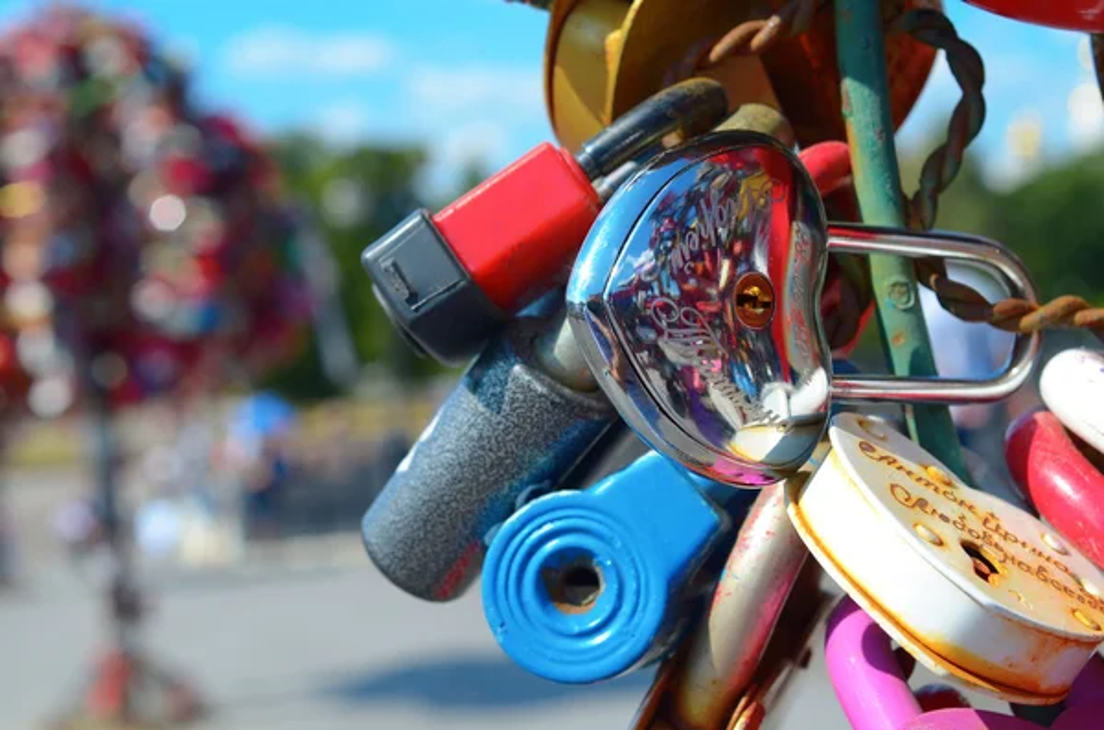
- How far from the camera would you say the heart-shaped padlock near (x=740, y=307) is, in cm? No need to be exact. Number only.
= 35
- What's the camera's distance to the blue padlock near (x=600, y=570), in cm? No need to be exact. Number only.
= 39
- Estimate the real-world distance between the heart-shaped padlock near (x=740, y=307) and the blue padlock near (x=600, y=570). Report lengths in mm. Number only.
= 69
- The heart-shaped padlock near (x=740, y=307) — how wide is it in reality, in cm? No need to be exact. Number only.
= 6
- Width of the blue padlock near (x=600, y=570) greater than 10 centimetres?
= no
